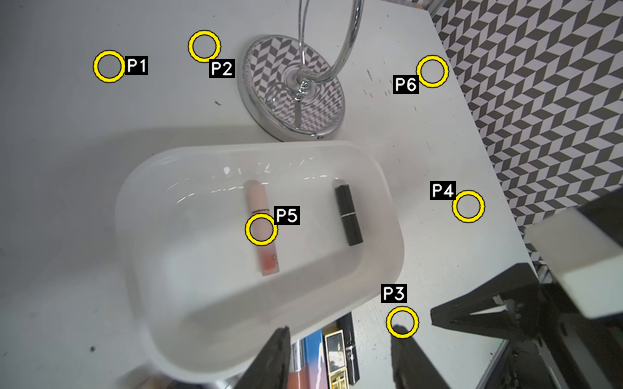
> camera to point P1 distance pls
Approximately 22.1 cm
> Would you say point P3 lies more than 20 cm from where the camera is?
Yes
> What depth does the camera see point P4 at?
Approximately 47.5 cm
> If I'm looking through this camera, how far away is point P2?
Approximately 27.2 cm
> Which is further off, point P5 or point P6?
Point P6
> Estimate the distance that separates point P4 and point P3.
Approximately 29.5 cm
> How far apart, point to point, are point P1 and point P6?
Approximately 59.3 cm
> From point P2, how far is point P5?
Approximately 22.9 cm
